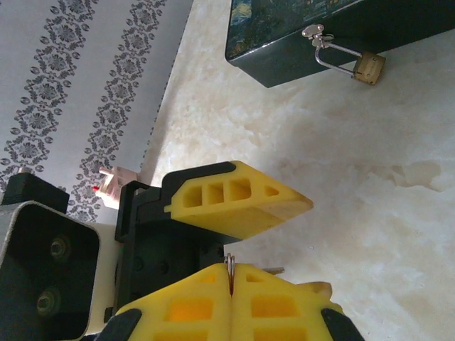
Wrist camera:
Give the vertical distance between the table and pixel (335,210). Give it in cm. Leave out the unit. 0.0
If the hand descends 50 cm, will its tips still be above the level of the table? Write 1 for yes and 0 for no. 0.
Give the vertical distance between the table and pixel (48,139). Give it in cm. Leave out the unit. 17.5
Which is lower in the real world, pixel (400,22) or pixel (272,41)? pixel (400,22)
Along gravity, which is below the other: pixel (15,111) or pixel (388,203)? pixel (388,203)
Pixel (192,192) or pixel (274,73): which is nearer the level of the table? pixel (274,73)
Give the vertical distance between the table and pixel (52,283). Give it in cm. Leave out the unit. 26.5
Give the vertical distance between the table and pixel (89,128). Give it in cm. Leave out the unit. 10.8
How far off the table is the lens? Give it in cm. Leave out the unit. 30.2
